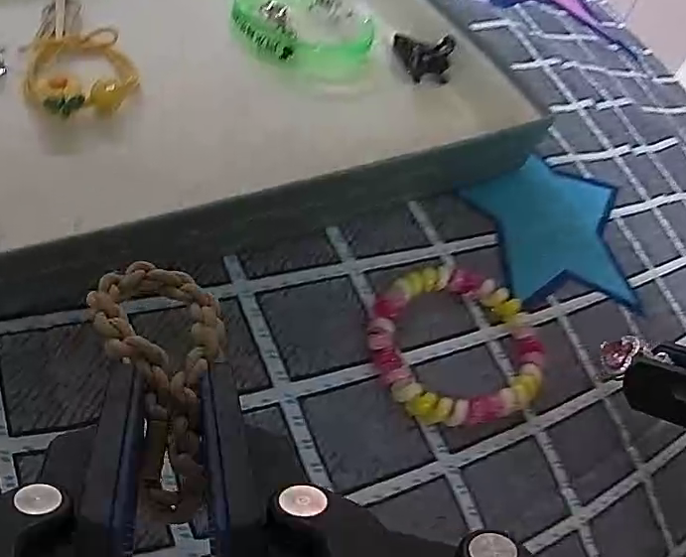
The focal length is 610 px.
1. Using depth, how far is the spot at (661,282) from the spot at (36,356)? Use a full sentence.
distance from the spot at (661,282) to the spot at (36,356) is roughly 29.3 centimetres
2. So how far away from us is the spot at (683,56) in this picture? Use a full sentence.
The spot at (683,56) appears at a camera distance of 140.3 centimetres.
3. For the spot at (661,282) and the spot at (246,314), whose distance to the camera is larger? Use a full sentence.
Of the spot at (661,282) and the spot at (246,314), the one sitting further away is the spot at (661,282).
